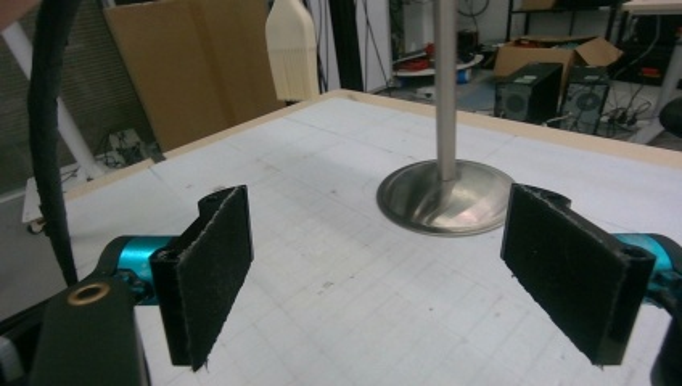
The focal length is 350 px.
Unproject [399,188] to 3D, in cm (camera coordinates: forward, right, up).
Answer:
(38.4, 6.5, 0.4)

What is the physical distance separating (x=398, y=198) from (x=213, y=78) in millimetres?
2005

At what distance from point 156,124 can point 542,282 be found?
7.284ft

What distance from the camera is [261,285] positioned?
0.295 metres

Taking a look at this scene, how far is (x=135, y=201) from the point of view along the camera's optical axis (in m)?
0.464

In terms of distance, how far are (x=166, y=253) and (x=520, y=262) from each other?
0.087m

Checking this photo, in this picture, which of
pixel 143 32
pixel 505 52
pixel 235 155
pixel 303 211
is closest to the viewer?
pixel 303 211

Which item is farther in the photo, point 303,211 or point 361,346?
point 303,211

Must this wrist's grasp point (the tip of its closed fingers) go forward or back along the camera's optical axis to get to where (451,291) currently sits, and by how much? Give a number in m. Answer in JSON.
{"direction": "forward", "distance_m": 0.150}

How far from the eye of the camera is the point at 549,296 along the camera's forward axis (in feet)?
0.271

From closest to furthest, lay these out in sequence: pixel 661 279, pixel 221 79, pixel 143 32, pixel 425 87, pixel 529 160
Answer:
pixel 661 279 → pixel 529 160 → pixel 143 32 → pixel 221 79 → pixel 425 87

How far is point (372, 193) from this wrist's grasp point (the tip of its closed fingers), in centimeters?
28.4

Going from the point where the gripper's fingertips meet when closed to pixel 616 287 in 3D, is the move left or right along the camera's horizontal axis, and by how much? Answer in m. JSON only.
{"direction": "right", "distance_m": 0.041}

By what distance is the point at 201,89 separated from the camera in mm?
2052

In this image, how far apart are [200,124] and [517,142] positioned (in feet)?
6.593

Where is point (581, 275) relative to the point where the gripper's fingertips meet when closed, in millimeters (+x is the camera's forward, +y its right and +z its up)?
(-41, 41, -11)

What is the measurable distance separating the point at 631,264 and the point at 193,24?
2.242 m

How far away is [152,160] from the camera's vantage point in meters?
0.607

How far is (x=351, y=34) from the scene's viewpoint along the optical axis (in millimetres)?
1566

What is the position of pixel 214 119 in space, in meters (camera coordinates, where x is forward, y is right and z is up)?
(2.157, -0.779, 0.449)

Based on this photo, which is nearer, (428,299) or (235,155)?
(428,299)

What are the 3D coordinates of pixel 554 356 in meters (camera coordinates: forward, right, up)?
(0.210, 0.129, -0.099)

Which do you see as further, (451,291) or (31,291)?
(31,291)

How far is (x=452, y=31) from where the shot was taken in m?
0.294

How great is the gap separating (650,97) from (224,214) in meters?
2.861

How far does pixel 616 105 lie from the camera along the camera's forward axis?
205.9 cm

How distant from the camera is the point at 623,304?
6.3 centimetres
